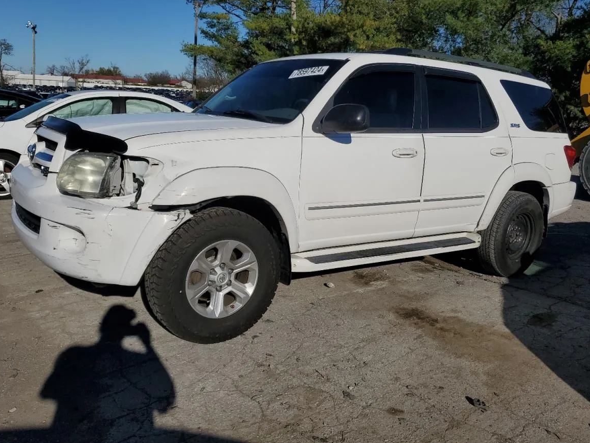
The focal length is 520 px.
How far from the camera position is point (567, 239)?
6.65 meters

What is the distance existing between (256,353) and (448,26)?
17.1m

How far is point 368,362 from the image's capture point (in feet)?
10.8

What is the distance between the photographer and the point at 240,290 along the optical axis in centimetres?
344

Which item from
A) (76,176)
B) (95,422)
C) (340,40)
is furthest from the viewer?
(340,40)

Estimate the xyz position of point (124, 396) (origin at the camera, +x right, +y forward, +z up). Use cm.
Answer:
(-92, 281, -94)

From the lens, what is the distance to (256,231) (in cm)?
338

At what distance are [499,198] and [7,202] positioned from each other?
6708 mm

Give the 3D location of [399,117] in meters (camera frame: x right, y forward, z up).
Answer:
(0.84, 4.14, 0.84)

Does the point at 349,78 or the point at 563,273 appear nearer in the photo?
the point at 349,78

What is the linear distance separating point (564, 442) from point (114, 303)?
3.11 metres

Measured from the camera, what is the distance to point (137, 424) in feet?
8.48

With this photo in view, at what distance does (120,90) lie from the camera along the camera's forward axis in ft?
27.4

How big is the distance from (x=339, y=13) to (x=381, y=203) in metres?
18.4

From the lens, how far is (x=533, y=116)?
5091 mm

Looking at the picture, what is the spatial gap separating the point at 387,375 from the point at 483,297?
1.78 meters

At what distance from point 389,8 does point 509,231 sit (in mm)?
17799

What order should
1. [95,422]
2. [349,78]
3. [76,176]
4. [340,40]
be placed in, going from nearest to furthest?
1. [95,422]
2. [76,176]
3. [349,78]
4. [340,40]

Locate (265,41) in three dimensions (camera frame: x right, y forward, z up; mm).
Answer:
(-1293, 22247, 7796)

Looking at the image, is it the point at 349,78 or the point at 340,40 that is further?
the point at 340,40

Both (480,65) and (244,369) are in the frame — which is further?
(480,65)

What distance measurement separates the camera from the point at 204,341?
3.36 metres

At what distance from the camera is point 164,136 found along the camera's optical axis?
310 centimetres
